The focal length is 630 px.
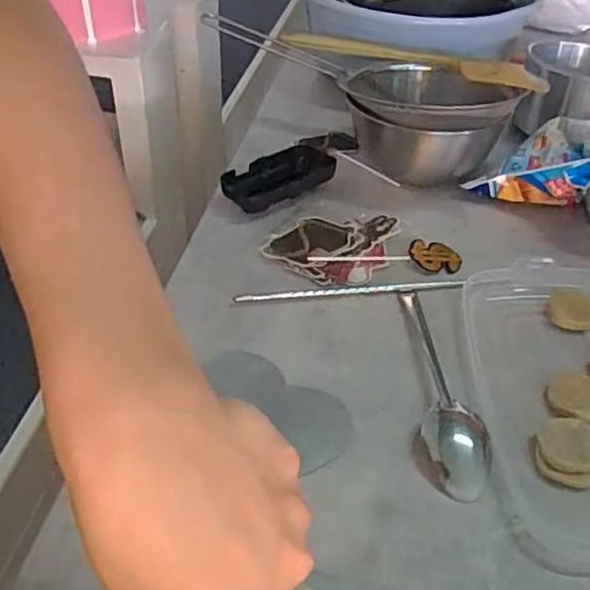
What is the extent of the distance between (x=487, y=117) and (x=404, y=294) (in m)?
0.18

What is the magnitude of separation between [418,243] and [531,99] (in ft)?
1.00

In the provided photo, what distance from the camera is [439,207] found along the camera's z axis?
0.59 m

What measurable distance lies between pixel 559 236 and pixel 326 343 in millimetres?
266

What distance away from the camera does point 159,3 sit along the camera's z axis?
88.9cm

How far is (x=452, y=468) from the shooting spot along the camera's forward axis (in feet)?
1.21

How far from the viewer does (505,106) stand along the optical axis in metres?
0.54

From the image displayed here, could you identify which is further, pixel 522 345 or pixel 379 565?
pixel 522 345

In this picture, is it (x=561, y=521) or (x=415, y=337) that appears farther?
(x=415, y=337)

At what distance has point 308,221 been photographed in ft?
1.79

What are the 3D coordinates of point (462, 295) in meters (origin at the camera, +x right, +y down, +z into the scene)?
(0.135, 0.000, 0.483)

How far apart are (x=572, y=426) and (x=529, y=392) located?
0.04 m

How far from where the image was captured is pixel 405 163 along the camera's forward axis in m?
0.59

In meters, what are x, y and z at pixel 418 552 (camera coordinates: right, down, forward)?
(0.068, 0.136, 0.328)

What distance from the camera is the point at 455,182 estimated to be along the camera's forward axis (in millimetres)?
594

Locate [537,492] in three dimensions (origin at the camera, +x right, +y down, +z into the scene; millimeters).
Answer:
(143, 114, 352)

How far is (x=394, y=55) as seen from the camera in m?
0.62

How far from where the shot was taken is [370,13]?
2.222ft

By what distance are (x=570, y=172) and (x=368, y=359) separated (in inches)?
10.21

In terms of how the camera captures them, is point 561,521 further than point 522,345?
No

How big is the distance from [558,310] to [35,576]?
1.236ft
